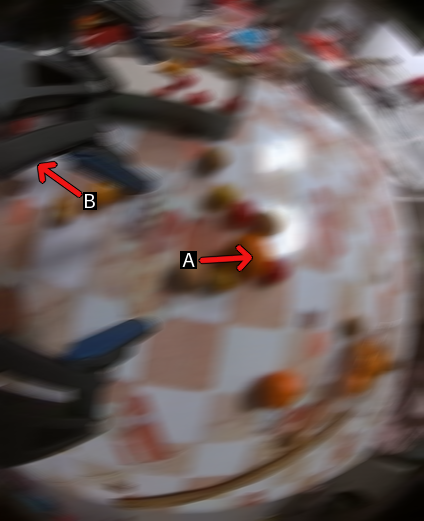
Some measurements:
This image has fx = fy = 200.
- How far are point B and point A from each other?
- I'd say 9.5 in.
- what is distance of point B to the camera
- About 6.2 in.
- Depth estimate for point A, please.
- Somewhere near 5.7 in.
